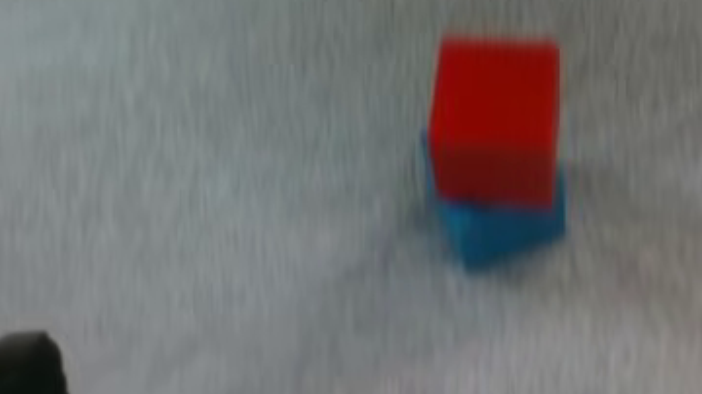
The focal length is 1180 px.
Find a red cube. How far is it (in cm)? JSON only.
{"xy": [496, 86], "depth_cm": 33.6}
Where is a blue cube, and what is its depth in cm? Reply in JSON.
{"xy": [488, 236], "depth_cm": 36.2}
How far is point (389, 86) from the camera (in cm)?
41.4
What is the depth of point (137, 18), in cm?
43.8
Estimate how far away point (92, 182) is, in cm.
40.2
